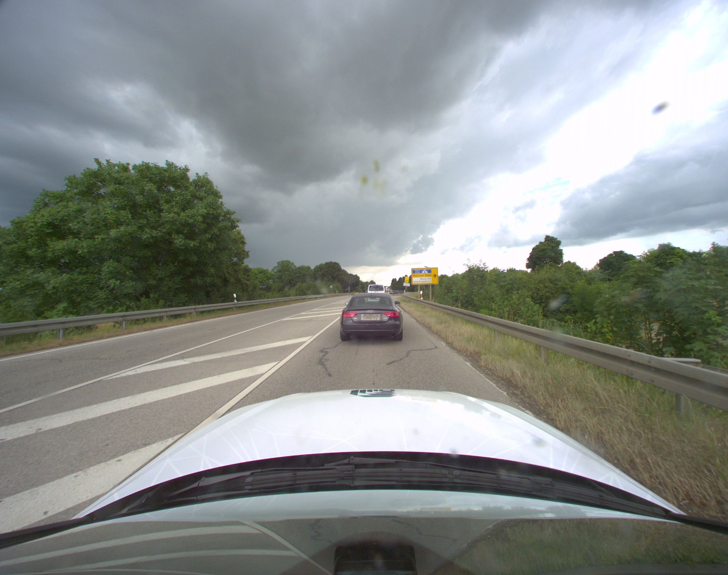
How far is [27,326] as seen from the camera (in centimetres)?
736

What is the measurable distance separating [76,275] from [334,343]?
14711 millimetres

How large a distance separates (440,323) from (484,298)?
3.03m

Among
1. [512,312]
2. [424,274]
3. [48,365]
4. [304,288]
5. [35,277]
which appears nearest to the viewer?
[48,365]

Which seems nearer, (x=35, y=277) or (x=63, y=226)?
(x=35, y=277)

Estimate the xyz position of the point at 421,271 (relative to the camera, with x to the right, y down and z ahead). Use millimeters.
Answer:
(4724, -1280, 24758)

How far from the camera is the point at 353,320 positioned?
7.13 meters

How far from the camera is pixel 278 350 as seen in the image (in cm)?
686

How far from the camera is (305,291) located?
4238 cm

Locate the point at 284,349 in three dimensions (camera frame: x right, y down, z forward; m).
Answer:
(-2.12, 1.59, 6.85)

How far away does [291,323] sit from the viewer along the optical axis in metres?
12.0

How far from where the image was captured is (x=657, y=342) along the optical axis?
520cm

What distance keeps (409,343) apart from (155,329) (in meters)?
10.1

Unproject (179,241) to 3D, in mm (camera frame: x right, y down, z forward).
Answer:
(-9839, -2295, 14154)

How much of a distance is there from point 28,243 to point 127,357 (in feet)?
46.8

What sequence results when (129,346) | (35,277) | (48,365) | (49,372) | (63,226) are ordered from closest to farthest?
1. (49,372)
2. (48,365)
3. (129,346)
4. (35,277)
5. (63,226)

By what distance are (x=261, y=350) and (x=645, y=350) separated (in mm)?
8288

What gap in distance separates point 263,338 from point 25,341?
21.0 feet

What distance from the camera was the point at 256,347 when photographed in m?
7.13

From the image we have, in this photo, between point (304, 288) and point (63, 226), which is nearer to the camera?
point (63, 226)

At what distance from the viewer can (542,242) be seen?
31.3m

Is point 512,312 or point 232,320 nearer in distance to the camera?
point 512,312

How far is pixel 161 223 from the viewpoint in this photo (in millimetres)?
17555
